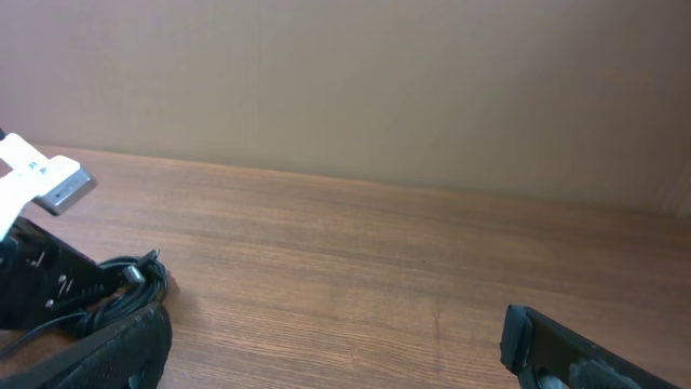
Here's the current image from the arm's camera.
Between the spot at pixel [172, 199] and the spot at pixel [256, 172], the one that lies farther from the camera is the spot at pixel [256, 172].
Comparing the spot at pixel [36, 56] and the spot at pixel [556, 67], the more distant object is the spot at pixel [36, 56].
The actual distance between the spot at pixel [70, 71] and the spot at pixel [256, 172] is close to 37.8 cm.
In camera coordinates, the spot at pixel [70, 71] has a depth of 62.3 cm.
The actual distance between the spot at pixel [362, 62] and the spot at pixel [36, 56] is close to 58.1 cm.
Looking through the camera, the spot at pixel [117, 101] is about 63.8 cm away.
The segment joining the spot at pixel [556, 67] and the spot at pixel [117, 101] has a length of 75.0 cm.
